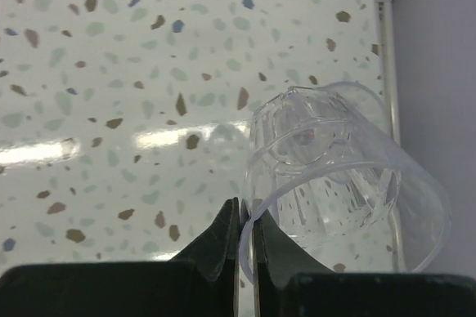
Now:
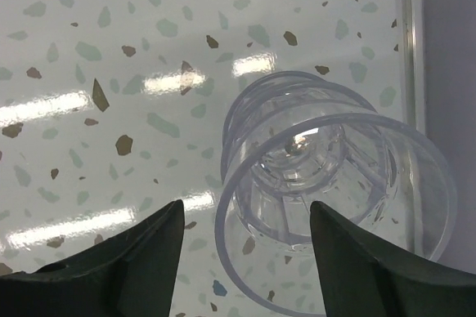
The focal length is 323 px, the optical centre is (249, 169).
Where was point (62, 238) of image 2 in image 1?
[131, 212]
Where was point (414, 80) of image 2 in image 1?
[392, 116]
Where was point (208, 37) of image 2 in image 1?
[260, 73]
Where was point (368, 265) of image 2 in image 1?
on the gripper
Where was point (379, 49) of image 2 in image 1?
[370, 92]
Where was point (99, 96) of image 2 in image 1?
[181, 105]
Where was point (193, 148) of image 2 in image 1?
[241, 148]
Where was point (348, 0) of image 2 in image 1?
[350, 59]
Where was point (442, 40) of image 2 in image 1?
[409, 92]
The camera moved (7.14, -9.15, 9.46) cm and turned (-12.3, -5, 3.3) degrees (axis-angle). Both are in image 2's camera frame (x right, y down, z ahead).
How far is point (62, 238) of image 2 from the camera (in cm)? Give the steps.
Match in image 1: (131, 212)
Lens distortion: small
Corrected for the turn = (131, 212) rotated by (12.3, 5, -3.3) degrees = (163, 148)
Disparity in x = 163 - 62 = 101 px
Pixels from centre = 163 - 249 = -86 px
Depth = (focal length × move right - pixels from centre × move ahead) / disparity = (323 × 7.14 - (-86) × 9.46) / 101 = (2306.22 - (-813.56)) / 101 = 3119.78 / 101 = 30.9 cm
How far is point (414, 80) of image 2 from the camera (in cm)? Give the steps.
Match in image 1: (392, 116)
Lens distortion: small
Corrected for the turn = (392, 116) rotated by (12.3, 5, -3.3) degrees = (432, 26)
Disparity in y = 26 - 80 = -54 px
Pixels from centre = 26 - 169 = -143 px
Depth = (focal length × move down - pixels from centre × move ahead) / disparity = (323 × (-9.15) - (-143) × 9.46) / (-54) = (-2955.45 - (-1352.78)) / (-54) = -1602.67 / (-54) = 29.7 cm
